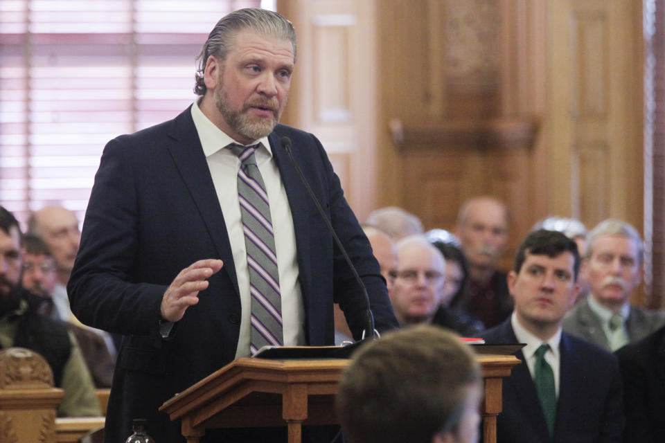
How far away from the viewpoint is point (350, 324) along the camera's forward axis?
554 cm

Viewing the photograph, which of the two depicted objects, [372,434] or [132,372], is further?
[132,372]

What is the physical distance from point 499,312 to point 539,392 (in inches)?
184

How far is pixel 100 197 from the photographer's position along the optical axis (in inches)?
210

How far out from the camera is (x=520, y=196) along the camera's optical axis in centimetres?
1507

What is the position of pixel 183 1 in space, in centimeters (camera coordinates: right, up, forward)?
(-108, 160, 1558)

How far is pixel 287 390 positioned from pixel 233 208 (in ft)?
4.04

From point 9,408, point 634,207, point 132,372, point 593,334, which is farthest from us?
point 634,207

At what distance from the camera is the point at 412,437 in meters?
3.25

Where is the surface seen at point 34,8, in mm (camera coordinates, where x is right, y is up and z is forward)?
(-2150, 1536, 15461)

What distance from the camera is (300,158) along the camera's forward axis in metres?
5.75

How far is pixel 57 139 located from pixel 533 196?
3.48 meters

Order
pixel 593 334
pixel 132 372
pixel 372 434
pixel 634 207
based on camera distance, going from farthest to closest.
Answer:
pixel 634 207 → pixel 593 334 → pixel 132 372 → pixel 372 434

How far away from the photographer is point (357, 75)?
1522 centimetres

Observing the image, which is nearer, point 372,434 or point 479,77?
point 372,434

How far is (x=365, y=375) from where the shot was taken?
3328 millimetres

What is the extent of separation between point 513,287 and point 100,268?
374 centimetres

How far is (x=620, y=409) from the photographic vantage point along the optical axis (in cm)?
796

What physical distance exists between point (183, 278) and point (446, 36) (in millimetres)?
11067

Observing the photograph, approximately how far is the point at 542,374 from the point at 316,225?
8.64 ft

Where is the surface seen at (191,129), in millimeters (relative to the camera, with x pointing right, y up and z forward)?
(-372, 244, 5660)

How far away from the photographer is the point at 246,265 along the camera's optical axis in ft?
17.6

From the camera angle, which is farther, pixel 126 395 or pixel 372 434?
pixel 126 395
